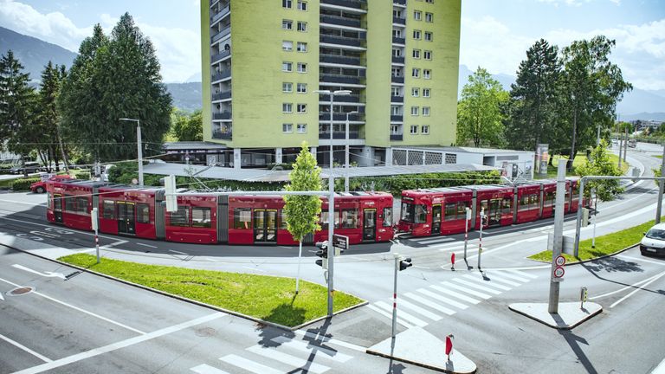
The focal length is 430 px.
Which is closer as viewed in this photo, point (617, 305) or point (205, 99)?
point (617, 305)

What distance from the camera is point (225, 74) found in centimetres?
5456

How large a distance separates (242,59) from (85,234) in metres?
27.8

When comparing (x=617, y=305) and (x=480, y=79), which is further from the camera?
(x=480, y=79)

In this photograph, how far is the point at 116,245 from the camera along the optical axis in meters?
28.6

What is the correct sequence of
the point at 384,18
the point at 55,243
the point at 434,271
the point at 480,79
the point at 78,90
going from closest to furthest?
the point at 434,271 < the point at 55,243 < the point at 78,90 < the point at 384,18 < the point at 480,79

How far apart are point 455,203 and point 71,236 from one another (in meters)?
27.8

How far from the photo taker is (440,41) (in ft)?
195

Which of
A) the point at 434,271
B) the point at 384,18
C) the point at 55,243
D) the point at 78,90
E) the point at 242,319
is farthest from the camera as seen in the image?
the point at 384,18

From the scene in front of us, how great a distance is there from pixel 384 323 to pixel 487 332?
3.83m

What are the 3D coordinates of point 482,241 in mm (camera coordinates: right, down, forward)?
(10698, 3915, 30703)

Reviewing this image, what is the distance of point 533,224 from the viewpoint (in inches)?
1463

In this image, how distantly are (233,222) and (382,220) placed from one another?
10.1 metres

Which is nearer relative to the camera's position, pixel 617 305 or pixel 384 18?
pixel 617 305

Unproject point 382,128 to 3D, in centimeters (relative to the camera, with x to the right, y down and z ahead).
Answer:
(682, -801, 5909)

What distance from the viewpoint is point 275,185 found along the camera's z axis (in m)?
40.0

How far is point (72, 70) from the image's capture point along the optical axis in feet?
173

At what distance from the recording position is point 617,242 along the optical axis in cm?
3023

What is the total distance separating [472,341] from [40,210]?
40852 millimetres

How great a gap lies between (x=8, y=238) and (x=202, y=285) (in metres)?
18.5

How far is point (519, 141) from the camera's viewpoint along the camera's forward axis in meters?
63.5

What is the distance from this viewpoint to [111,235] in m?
31.0

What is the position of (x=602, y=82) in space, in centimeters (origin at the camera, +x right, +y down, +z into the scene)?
(4082, -1579, 6525)
